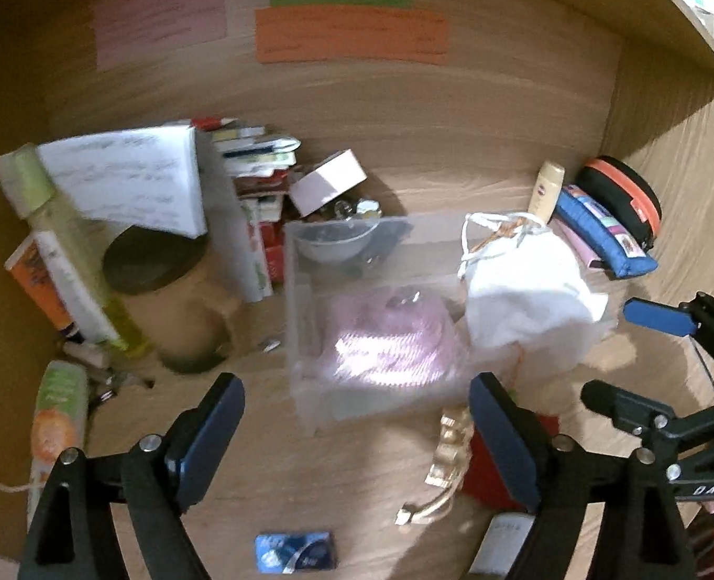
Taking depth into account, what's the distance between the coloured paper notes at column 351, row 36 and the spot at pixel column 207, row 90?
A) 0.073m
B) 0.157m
B
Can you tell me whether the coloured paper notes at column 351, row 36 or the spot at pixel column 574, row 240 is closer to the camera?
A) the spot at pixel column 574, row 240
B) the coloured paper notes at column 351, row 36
B
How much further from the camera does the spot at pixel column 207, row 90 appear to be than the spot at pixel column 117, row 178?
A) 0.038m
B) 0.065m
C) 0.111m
C
